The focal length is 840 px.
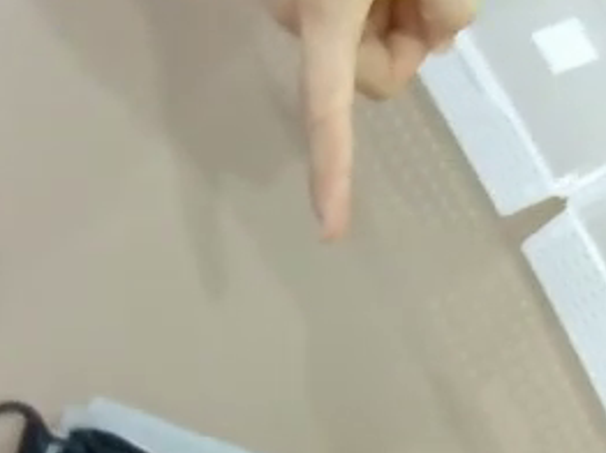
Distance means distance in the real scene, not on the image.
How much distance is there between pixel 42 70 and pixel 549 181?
0.306 meters

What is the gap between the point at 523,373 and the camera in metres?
0.515

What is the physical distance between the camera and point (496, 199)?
1.777 feet

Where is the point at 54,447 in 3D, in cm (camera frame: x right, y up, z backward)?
(-11.1, -9.8, -35.6)

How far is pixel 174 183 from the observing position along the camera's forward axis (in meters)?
0.485

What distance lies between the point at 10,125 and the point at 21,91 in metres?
0.023

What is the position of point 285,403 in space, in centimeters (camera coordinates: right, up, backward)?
(-0.9, -9.9, -46.4)

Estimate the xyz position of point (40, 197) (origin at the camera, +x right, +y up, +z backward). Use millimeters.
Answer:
(-147, 18, -459)

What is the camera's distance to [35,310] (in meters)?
0.438

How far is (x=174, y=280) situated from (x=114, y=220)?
0.159 ft

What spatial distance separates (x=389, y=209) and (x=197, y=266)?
0.419ft

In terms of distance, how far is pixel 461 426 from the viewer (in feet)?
1.613

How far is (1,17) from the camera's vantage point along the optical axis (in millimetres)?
486

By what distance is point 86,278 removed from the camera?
1.485 feet

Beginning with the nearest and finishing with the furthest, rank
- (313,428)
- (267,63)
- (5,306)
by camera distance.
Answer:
1. (5,306)
2. (313,428)
3. (267,63)

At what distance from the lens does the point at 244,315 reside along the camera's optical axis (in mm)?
473

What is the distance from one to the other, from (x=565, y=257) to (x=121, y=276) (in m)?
0.264

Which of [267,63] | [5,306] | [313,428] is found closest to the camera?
[5,306]

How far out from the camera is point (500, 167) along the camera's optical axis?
1.717ft

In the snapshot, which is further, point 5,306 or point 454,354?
point 454,354

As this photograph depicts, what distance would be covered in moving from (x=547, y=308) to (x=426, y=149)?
0.429ft

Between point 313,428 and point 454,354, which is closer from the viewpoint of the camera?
point 313,428

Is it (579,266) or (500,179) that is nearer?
(579,266)
